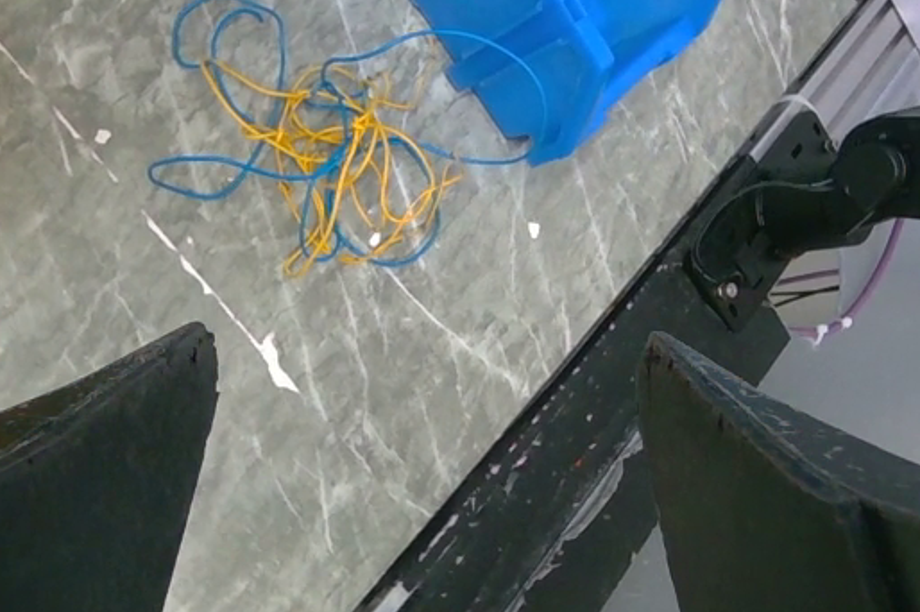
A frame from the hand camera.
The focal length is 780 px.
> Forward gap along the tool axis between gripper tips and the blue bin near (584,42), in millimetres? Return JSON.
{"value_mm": 223}
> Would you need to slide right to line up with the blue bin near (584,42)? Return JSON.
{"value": true}
